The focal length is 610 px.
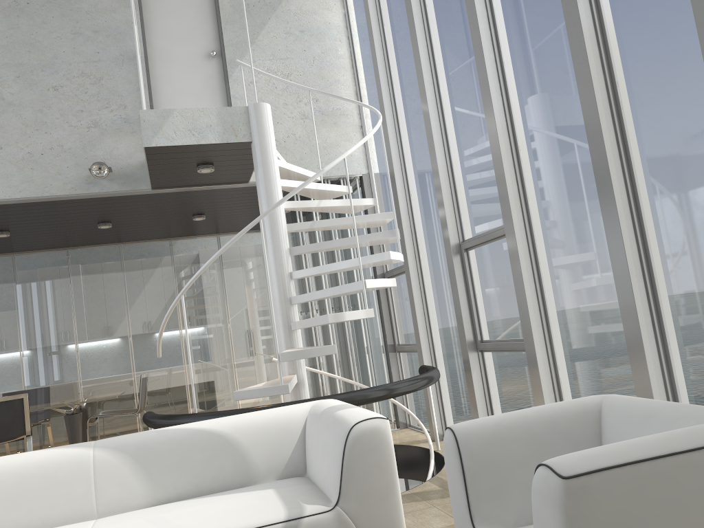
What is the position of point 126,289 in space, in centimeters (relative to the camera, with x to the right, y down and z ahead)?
(-309, 35, 836)

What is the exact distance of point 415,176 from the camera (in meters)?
5.45

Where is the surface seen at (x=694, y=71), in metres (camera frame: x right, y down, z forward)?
(1.43, -0.81, 2.55)

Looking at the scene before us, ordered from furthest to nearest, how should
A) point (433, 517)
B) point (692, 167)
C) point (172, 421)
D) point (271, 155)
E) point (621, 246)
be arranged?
point (271, 155), point (172, 421), point (433, 517), point (621, 246), point (692, 167)

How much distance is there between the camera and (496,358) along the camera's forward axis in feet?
14.5

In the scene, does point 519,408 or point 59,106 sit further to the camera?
point 59,106

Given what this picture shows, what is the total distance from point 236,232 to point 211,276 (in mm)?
719

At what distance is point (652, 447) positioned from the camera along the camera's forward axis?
1472 millimetres

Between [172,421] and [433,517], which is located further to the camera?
[172,421]

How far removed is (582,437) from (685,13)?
1.82 m

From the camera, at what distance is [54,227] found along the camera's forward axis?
271 inches

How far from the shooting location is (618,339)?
10.4 ft

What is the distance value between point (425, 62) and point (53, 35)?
3662 mm

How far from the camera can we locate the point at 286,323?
4.77 meters

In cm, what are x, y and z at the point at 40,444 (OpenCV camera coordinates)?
(-398, 231, 780)

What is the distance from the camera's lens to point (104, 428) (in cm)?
800

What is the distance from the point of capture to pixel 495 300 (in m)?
4.34

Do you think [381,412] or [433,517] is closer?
[433,517]

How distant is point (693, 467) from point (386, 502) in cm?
139

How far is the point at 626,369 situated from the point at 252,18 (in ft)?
17.0

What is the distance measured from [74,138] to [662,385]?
210 inches

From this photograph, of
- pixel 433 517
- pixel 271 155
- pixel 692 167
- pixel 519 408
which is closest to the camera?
pixel 692 167

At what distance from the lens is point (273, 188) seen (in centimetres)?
489
